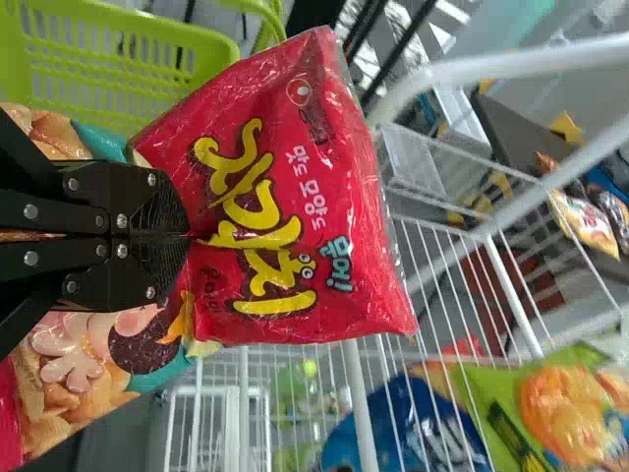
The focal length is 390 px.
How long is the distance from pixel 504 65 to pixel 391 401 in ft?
1.07

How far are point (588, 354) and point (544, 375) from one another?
0.138 ft

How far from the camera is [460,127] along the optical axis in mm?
1932

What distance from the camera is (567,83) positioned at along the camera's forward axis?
1.74 metres

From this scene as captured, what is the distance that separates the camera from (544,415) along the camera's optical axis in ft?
1.02

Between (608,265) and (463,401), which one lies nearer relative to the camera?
(463,401)

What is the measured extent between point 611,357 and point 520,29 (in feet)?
7.26

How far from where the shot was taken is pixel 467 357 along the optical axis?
38.3 centimetres

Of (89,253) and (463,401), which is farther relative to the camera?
(463,401)

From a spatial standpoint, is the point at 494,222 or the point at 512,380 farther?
the point at 494,222

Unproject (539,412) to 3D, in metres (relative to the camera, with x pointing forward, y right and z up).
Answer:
(0.316, 0.181, -0.148)

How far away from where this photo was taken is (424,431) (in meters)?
0.37

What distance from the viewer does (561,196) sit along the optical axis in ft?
3.64

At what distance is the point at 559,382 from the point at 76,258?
37.0 cm

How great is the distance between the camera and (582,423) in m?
0.30

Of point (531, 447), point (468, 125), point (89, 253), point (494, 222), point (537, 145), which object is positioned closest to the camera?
point (89, 253)

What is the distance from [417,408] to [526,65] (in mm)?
326

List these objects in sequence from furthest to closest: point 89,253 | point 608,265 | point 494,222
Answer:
1. point 608,265
2. point 494,222
3. point 89,253

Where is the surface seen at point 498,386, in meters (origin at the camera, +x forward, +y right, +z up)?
(0.350, 0.164, -0.140)

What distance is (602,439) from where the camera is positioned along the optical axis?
0.29 meters

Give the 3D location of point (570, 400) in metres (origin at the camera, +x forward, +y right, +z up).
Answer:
(0.312, 0.204, -0.136)

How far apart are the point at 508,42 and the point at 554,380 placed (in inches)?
88.96

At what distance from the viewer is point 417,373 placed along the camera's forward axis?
385 millimetres
